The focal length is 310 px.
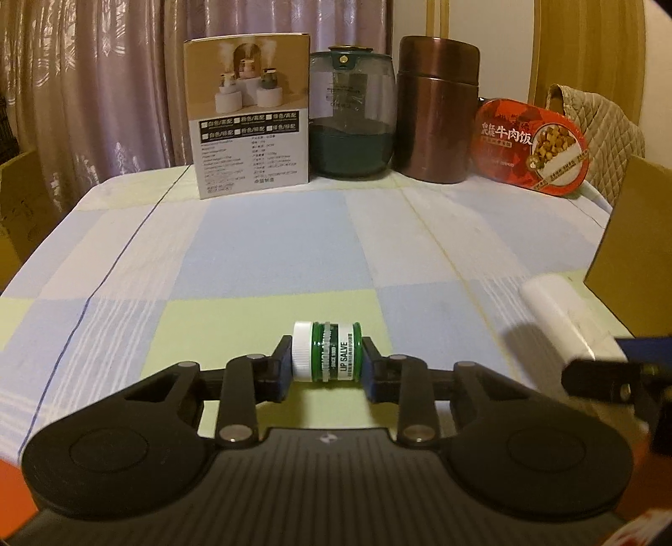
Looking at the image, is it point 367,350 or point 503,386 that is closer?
point 503,386

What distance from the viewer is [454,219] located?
1.012ft

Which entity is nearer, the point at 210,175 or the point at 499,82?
the point at 210,175

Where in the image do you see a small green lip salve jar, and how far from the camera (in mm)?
(332,357), 136 mm

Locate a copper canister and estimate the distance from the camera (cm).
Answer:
(437, 109), 34.0 cm

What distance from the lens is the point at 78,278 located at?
216 millimetres

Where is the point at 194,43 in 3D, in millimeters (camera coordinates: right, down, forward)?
(-132, -222, 232)

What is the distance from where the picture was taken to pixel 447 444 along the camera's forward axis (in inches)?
2.21

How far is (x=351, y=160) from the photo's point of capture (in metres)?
0.362

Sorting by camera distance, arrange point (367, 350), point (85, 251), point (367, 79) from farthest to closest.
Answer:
point (367, 79)
point (85, 251)
point (367, 350)

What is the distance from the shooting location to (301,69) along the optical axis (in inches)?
11.29

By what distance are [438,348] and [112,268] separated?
26.4 cm

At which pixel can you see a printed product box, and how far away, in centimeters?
(252, 118), 30.1 centimeters

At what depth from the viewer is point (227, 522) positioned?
0.036m

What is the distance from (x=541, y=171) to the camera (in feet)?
1.249

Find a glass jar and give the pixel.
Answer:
(351, 114)

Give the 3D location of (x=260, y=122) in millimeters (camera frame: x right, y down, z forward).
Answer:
(-73, -156, 307)

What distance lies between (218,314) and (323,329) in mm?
85

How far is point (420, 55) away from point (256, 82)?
0.201m

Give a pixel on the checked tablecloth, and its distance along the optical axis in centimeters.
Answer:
(273, 252), 25.2 centimeters

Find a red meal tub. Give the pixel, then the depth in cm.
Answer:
(529,147), 37.4 cm

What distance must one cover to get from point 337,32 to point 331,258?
1145 millimetres

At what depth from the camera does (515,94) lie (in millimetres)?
477
